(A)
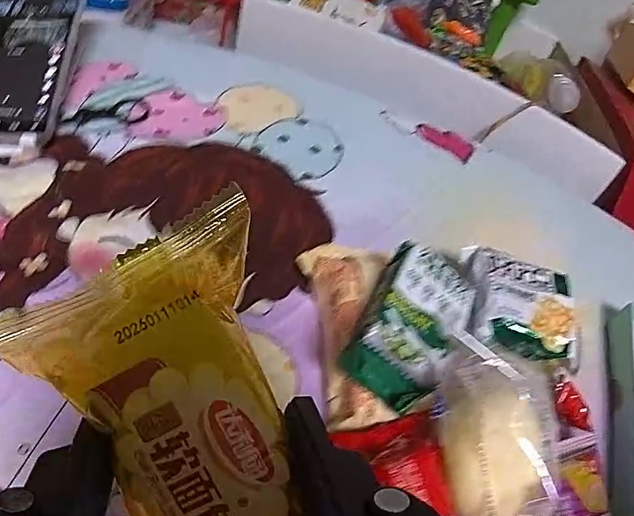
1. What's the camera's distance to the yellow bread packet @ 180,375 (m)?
roughly 0.098 m
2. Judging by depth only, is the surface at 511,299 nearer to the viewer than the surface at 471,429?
no
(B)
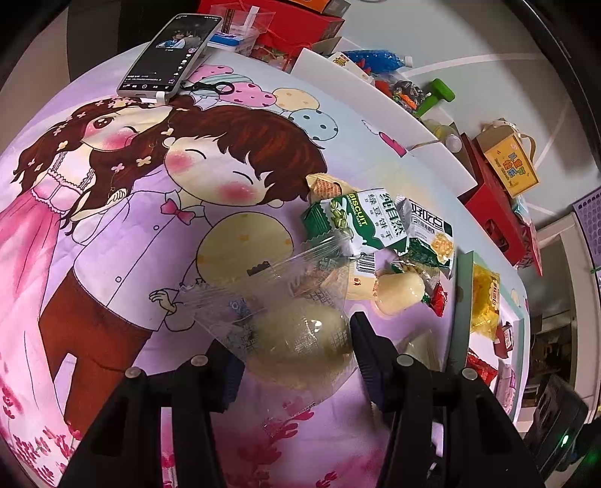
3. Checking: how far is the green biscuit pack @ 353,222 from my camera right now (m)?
roughly 0.135 m
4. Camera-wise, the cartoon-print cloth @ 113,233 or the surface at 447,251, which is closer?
the cartoon-print cloth @ 113,233
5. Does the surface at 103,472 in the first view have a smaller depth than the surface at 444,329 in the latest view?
yes
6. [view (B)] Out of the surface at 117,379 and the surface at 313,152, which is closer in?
the surface at 117,379
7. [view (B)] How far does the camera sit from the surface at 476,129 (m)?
roughly 0.454 m
